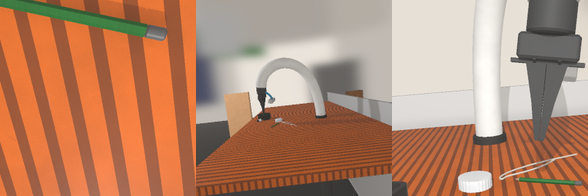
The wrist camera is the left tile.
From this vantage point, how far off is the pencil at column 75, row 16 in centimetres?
15.6
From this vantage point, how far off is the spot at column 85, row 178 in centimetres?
19.4
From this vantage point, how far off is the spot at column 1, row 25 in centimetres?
16.5
